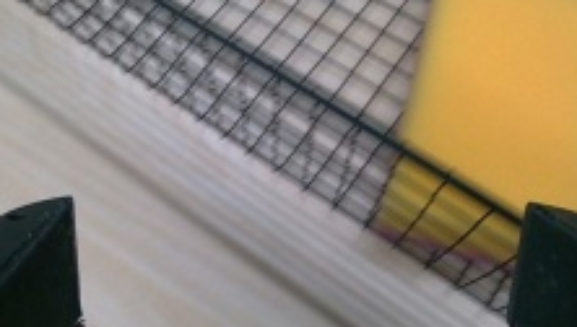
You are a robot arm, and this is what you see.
In this image, which is closer: point 19,263 or the yellow rectangular sponge at 521,97?
Point 19,263
In this image, which is closer: point 66,35 or point 406,271?
Point 406,271
Can you tell how far point 513,9 is from the camera?
21.7 cm
How far from the camera would you say point 120,294 is?
20.8 cm
